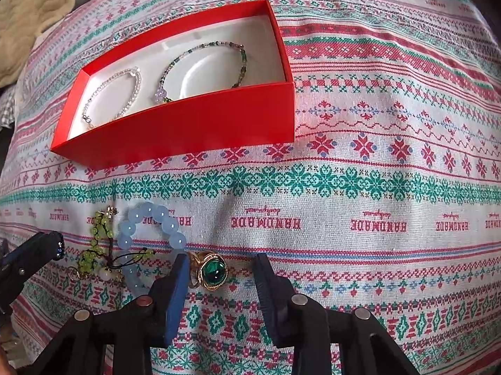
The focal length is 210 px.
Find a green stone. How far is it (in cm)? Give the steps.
Location: (215, 272)
Edges: (202, 275), (225, 269)
Apparent span = √((225 - 202)² + (275 - 269)²) = 24 px
Real span ≈ 1.5 cm
Depth = focal length · real span / apparent span = 210 · 1.5 / 24 = 13.1 cm
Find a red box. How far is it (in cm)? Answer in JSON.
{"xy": [250, 115], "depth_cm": 10.5}
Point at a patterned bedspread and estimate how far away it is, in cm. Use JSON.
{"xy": [382, 209], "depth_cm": 10.5}
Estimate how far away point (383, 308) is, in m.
0.095
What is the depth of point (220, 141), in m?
0.136
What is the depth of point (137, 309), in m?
0.071
